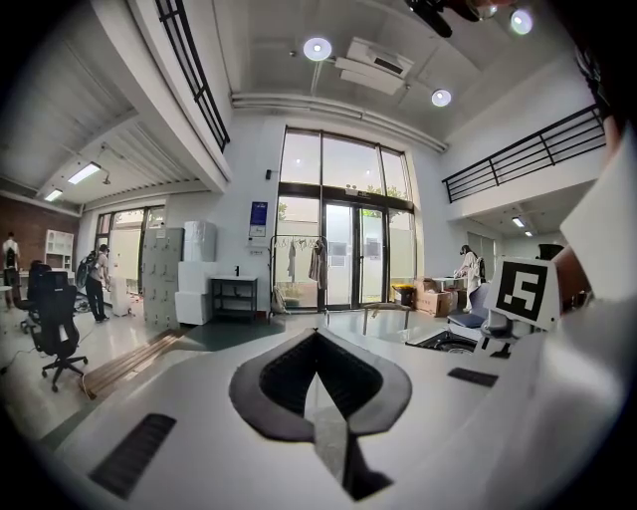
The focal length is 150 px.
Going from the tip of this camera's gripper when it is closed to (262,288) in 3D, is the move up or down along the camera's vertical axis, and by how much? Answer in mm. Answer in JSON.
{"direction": "down", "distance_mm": 527}

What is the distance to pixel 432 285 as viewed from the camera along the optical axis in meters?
2.820

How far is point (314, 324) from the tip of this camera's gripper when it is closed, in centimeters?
250.2

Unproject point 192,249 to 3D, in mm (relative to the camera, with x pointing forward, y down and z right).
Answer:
(2043, -95, -1958)

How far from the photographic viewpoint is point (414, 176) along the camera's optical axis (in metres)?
3.342

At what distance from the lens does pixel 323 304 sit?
295.2 centimetres

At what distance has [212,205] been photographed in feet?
8.030

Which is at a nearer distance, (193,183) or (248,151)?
(193,183)

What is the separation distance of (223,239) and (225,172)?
47.55 inches

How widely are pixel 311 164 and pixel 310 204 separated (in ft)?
3.215

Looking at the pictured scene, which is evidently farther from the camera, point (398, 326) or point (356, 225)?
point (356, 225)

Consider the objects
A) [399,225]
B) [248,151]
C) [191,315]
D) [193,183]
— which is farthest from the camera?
[399,225]

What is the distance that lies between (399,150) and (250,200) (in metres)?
4.344

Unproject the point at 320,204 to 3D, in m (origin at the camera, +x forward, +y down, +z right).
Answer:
(3.066, -1.066, 0.141)

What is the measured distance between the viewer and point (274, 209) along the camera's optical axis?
2.655 metres

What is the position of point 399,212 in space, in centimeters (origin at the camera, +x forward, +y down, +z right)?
(346.5, -109.1, 217.5)

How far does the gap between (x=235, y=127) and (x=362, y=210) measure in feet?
11.630

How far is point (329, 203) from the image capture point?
3144mm

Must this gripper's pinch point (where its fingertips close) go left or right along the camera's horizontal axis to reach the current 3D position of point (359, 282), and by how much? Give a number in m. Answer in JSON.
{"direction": "right", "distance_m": 0.985}

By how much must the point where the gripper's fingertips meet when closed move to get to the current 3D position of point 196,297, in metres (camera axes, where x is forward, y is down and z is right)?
(1.771, 0.577, -1.770)

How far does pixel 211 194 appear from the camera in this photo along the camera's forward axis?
2.450m

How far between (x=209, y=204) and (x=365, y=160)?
12.218ft

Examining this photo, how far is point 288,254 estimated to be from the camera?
113.66 inches

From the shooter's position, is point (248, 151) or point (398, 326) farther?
point (248, 151)

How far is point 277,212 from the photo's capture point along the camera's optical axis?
2930mm

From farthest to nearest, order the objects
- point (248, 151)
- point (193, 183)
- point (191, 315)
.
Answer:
point (248, 151) > point (193, 183) > point (191, 315)

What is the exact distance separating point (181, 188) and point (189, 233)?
115.3 centimetres
